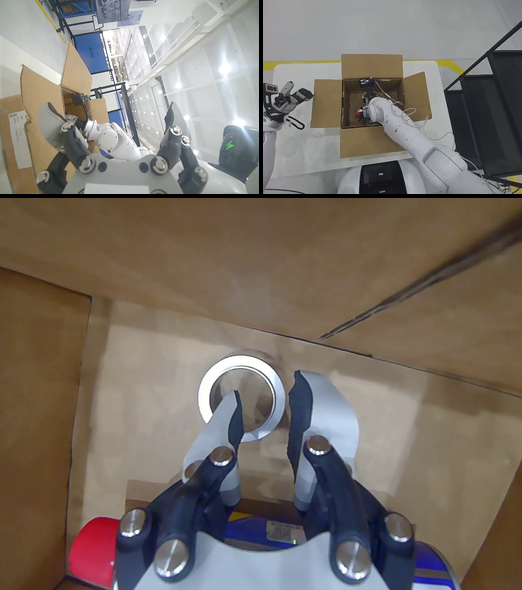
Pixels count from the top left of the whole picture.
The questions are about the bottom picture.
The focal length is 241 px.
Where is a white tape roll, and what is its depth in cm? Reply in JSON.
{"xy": [220, 371], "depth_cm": 13.6}
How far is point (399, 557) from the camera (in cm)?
6.0
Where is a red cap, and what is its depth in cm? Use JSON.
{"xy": [90, 552], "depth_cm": 11.5}
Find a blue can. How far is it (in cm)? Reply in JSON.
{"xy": [435, 589], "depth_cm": 10.1}
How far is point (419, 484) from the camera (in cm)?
14.9
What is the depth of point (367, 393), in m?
0.14
